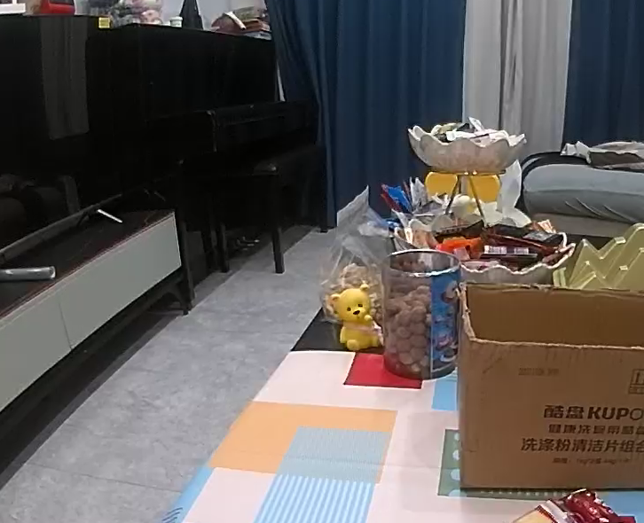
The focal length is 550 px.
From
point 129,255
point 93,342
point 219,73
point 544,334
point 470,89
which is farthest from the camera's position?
point 470,89

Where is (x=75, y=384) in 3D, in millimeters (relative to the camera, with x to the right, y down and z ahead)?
(-752, 322, 1495)

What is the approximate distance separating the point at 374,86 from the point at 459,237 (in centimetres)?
213.5

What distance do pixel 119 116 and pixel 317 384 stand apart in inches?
64.97

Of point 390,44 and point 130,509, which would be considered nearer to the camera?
point 130,509

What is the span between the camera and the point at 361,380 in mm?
668

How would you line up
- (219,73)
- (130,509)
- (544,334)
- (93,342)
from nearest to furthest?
(544,334), (130,509), (93,342), (219,73)

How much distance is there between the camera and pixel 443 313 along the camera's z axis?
635mm

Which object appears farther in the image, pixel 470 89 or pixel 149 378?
pixel 470 89

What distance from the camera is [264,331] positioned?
6.060 feet

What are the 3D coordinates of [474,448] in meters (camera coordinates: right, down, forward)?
(0.128, 0.158, 0.432)

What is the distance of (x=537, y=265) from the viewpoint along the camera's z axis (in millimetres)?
746

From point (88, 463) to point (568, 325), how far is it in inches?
46.14

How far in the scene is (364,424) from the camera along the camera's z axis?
57.7 centimetres

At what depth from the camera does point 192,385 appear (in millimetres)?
1539

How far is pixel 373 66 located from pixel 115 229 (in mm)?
1654

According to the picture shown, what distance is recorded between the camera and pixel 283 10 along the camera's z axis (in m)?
2.905

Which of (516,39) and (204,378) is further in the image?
(516,39)

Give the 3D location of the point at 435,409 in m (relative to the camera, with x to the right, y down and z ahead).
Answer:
(0.127, 0.167, 0.593)

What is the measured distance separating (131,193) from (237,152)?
1.697 feet

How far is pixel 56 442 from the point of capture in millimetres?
1303

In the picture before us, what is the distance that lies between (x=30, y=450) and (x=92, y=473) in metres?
0.255

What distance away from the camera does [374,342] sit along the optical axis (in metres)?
0.749
